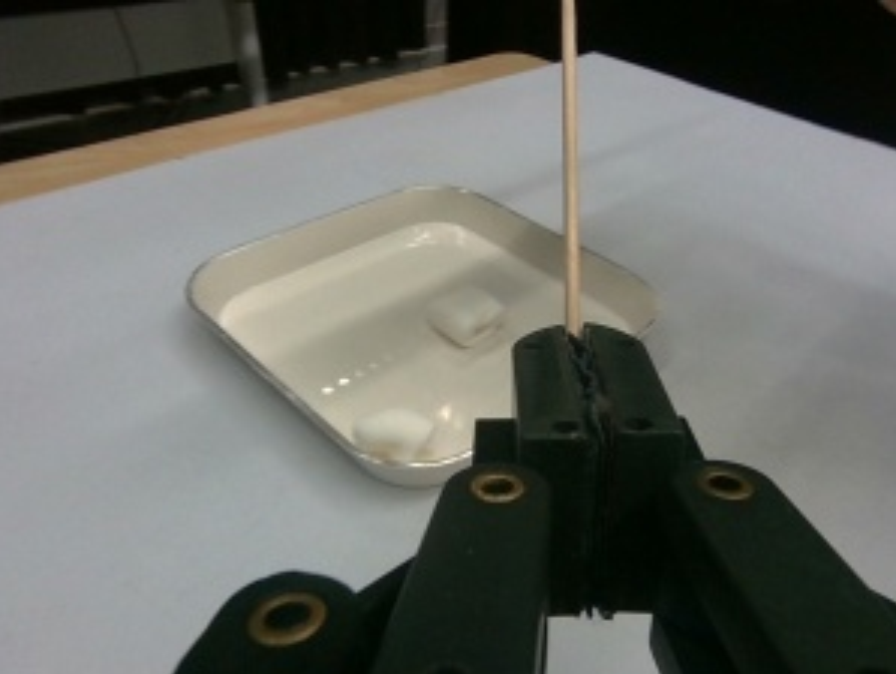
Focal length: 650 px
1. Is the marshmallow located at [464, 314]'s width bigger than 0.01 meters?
Yes.
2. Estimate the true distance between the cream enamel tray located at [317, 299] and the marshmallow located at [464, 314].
6.8 centimeters.
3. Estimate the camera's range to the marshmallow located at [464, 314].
26.0 centimeters.
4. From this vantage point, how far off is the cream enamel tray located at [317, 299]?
28.0 centimeters.
